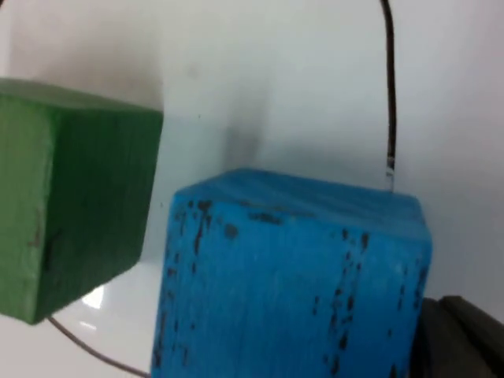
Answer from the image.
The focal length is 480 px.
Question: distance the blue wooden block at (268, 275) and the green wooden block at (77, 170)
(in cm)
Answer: Around 5.3 centimeters.

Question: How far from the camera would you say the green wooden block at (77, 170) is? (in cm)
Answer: The camera is 11.4 centimeters from the green wooden block at (77, 170).

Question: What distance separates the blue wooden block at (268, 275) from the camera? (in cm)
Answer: Roughly 9.5 centimeters.

